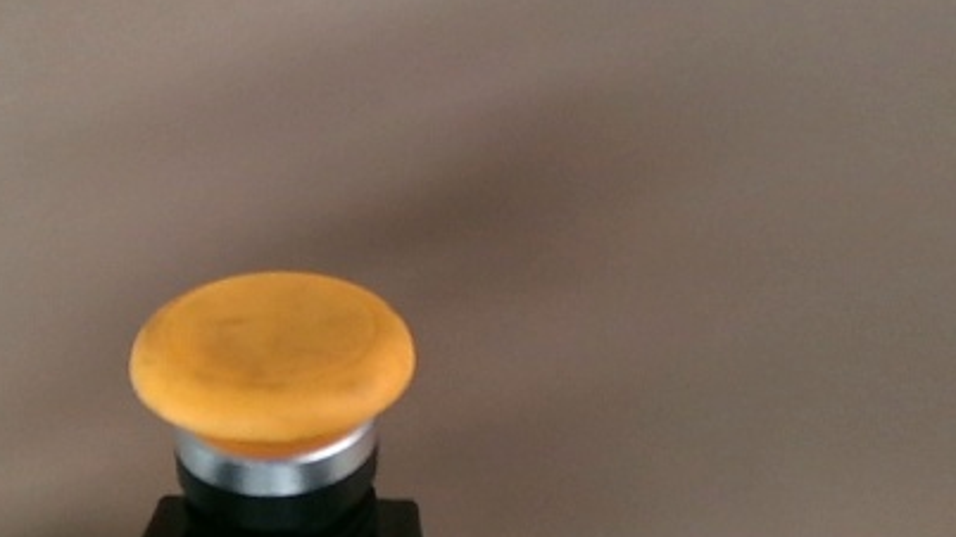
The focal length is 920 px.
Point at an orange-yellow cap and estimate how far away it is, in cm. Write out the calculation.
Pixel: (277, 362)
Endpoints: (131, 364), (412, 364)
Apparent size = 412 - 131 = 281 px
Real size ≈ 4.0 cm
Depth = focal length × real size / apparent size = 920 × 4.0 / 281 = 13.1 cm
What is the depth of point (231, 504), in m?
0.13
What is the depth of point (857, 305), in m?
0.43
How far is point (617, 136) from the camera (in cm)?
42.3
